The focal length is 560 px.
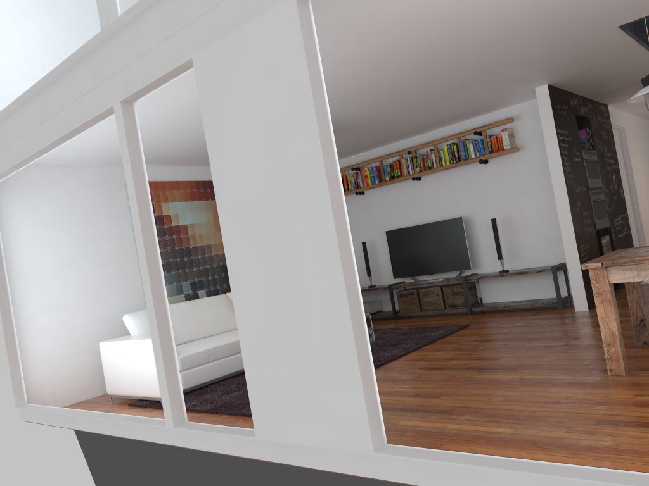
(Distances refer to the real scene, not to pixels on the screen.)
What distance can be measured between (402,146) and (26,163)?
496 centimetres

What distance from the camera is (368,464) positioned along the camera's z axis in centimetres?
265

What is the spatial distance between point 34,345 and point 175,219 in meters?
2.19

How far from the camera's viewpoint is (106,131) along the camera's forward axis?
5055 mm

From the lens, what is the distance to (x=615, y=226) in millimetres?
7372

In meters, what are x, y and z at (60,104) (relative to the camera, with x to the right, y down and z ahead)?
(-2.01, -1.06, 4.29)

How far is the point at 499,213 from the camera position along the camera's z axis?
7.19 metres

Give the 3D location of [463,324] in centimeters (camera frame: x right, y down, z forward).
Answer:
(163, 96, 660)

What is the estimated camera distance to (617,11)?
166 inches

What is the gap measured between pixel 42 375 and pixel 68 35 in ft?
12.2

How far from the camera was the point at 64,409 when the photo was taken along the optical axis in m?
4.68

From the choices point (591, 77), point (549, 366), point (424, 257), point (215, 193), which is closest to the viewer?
point (215, 193)

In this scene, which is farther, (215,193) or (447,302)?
(447,302)

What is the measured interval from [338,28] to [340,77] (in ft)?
3.35

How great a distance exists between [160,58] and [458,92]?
341 cm

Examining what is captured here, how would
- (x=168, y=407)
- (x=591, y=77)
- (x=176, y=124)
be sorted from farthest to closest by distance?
(x=591, y=77)
(x=176, y=124)
(x=168, y=407)

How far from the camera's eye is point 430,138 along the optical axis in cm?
773

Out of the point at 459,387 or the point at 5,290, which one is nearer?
the point at 459,387

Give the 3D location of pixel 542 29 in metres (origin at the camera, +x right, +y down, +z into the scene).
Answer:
(1.68, -1.65, 4.33)

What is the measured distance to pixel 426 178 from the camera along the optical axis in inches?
308

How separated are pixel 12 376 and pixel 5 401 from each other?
5.19ft

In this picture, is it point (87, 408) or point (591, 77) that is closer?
point (87, 408)

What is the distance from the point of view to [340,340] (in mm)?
2562
